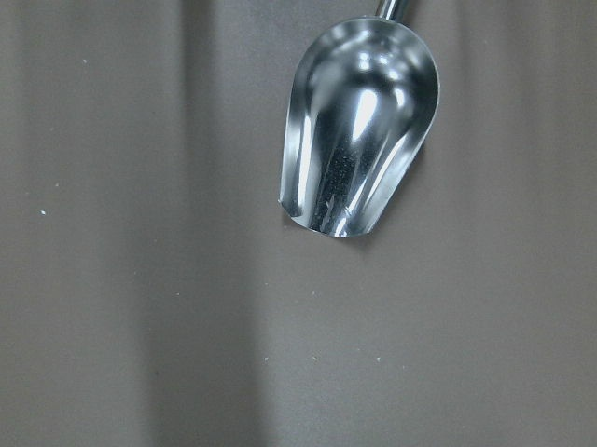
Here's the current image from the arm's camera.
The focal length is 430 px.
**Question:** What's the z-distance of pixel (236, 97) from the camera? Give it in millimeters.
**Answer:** 321 mm

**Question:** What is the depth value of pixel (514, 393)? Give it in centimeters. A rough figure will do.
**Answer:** 32 cm

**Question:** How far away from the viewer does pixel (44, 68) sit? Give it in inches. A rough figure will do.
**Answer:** 13 in

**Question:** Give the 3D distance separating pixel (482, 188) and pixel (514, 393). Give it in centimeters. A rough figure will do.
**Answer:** 15 cm

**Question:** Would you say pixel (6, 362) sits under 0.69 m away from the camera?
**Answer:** yes

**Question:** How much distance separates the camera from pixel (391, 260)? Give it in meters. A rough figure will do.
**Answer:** 0.32 m

